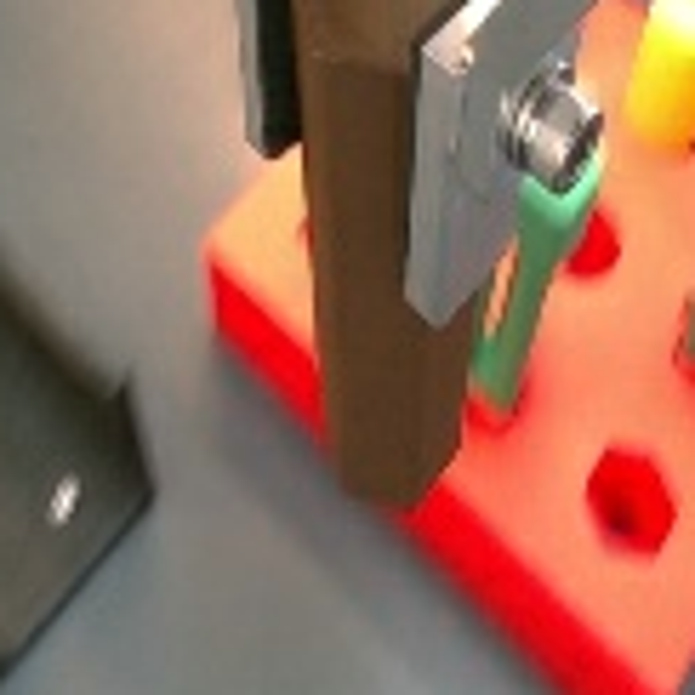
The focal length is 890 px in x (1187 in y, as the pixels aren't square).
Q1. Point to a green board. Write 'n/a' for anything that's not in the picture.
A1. n/a

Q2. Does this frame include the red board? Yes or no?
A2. yes

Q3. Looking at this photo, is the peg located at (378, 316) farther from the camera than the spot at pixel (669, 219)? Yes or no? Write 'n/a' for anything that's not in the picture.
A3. no

